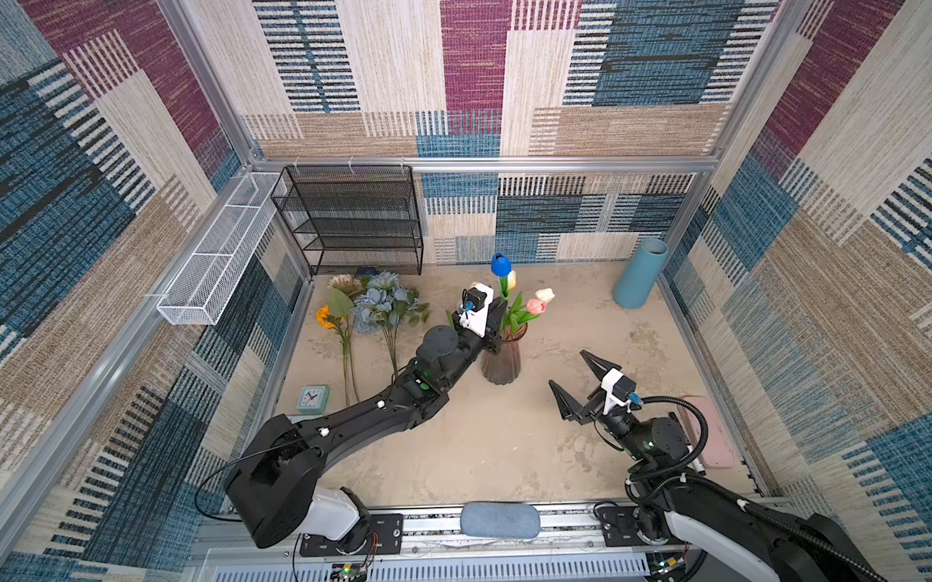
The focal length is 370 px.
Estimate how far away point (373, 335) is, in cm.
107.1
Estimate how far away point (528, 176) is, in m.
1.039
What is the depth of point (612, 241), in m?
1.231
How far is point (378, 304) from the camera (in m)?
0.996
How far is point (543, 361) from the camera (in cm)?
101.1
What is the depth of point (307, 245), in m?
1.063
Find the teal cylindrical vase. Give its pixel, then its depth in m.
(638, 284), 1.058 m
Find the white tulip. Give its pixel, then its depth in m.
(545, 294), 0.839 m
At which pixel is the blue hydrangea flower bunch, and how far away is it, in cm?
(383, 301), 100.5 cm
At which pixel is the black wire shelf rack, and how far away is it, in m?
(339, 216), 1.123 m
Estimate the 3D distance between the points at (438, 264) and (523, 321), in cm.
53.9
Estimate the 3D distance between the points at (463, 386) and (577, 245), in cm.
62.6
